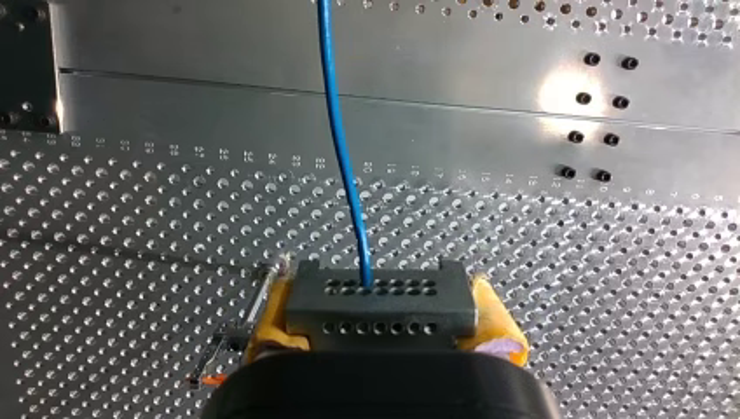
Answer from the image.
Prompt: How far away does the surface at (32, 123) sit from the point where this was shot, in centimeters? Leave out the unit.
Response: 42.2

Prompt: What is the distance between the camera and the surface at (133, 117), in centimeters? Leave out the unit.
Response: 42.6

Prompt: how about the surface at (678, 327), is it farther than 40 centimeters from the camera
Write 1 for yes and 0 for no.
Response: 1

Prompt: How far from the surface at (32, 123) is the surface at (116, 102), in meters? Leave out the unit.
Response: 0.069

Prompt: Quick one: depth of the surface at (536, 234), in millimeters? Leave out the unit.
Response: 458

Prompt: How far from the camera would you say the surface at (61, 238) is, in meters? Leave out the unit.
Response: 0.456

